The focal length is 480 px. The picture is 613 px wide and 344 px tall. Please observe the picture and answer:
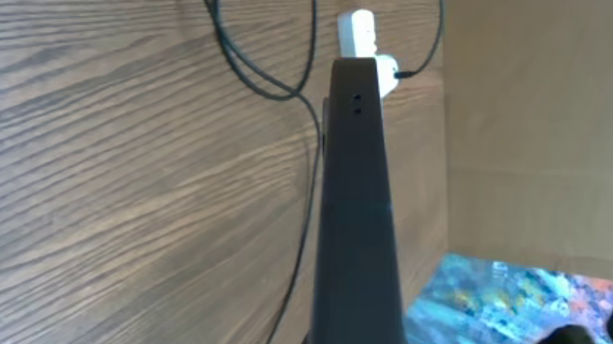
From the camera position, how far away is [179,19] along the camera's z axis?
15.97 inches

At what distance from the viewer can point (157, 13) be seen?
38.8cm

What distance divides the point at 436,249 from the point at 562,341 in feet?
2.445

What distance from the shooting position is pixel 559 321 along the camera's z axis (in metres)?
0.997

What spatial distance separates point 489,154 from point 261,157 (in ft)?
2.051

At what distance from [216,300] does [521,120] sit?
70.9cm

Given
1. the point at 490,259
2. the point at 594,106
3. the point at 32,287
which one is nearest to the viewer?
the point at 32,287

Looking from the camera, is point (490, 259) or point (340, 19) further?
point (490, 259)

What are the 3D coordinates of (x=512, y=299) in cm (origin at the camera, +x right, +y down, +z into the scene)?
(47.9, 29.7, 105.3)

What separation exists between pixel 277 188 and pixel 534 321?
2.679ft

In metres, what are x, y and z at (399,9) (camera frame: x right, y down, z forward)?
(0.151, -0.262, 0.760)

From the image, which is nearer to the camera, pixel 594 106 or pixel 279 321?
pixel 279 321

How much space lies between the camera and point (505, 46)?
880mm

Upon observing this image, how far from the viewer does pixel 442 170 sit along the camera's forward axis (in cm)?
99.3

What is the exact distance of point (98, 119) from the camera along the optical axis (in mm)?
354

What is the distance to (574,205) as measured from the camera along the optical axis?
2.925 feet

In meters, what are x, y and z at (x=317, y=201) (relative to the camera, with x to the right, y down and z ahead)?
(0.015, 0.037, 0.597)

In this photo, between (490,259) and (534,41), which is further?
(490,259)

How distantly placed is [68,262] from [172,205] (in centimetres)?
9.3

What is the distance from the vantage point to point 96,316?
0.362 metres

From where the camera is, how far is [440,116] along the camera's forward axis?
967 mm

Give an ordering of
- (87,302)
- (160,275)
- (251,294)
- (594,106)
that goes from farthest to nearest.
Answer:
1. (594,106)
2. (251,294)
3. (160,275)
4. (87,302)

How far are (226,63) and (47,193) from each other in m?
0.193
